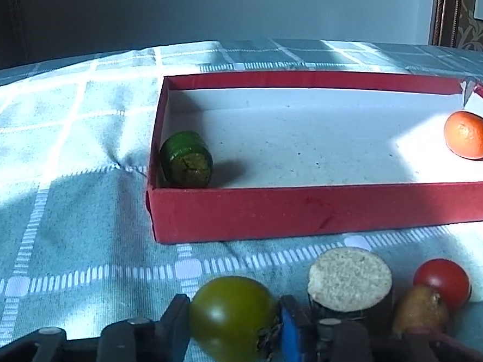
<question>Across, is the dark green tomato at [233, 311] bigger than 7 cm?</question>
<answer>no</answer>
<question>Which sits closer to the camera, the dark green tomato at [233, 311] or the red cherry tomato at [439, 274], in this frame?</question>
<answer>the dark green tomato</answer>
